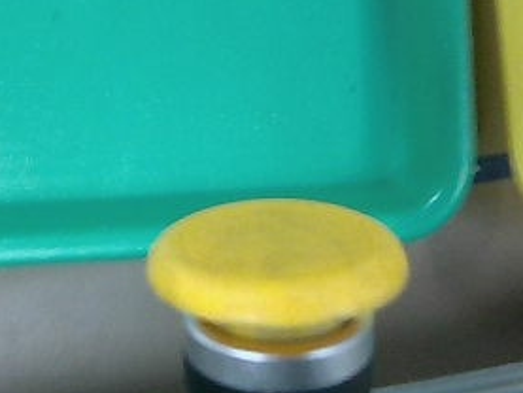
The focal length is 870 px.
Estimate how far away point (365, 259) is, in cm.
13.4
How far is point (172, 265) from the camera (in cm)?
13.6
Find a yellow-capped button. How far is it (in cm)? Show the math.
Pixel: (270, 269)
Endpoints: (150, 278), (406, 259)
Size in pixels = sqrt((406 - 150)^2 + (278 - 259)^2) = 257 px
Physical size: about 4.0 cm
Distance from the camera = focal length * physical size / size in pixels = 870 * 4.0 / 257 = 13.5 cm
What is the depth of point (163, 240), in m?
0.144
